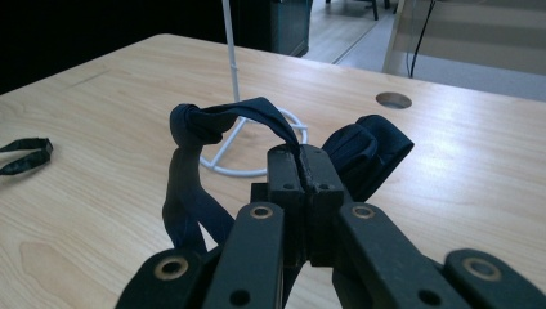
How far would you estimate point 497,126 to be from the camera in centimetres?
34.3

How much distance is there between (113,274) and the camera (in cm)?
21.2

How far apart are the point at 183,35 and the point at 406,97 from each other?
1.351 m

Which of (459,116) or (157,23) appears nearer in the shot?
(459,116)

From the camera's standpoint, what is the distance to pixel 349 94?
1.348ft

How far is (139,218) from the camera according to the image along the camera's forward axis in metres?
0.253

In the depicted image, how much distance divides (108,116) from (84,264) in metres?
0.229

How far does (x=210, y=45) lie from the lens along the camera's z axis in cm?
58.2

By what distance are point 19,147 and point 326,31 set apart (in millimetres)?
2696

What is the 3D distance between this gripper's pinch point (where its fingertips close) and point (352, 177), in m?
0.025

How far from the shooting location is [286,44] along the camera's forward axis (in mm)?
1734

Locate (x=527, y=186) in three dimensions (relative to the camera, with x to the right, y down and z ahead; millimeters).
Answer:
(250, 30, 271)

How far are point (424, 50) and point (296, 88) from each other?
117.2 cm

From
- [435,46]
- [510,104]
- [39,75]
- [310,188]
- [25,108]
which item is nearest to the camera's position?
[310,188]

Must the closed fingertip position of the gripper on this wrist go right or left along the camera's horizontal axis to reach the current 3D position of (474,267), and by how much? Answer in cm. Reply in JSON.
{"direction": "right", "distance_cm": 3.2}

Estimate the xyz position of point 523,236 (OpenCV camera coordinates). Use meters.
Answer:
(0.209, 0.067, 0.230)

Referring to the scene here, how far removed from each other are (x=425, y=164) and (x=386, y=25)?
114.07 inches

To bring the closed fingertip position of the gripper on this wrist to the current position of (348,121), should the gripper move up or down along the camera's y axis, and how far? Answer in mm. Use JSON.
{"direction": "up", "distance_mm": 51}

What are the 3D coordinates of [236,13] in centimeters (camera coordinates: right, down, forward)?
(-17.2, -68.8, 135.3)

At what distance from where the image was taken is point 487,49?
1.186 meters

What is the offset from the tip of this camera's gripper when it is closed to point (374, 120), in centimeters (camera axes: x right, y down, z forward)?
(3.9, -2.5, 1.9)

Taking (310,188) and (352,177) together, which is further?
(352,177)

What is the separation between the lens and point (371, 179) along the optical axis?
11.9 cm

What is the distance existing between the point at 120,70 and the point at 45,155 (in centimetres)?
24.7

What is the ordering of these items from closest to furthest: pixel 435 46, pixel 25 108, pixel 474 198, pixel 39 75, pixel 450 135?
pixel 474 198, pixel 450 135, pixel 25 108, pixel 39 75, pixel 435 46

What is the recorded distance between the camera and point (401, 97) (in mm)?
403
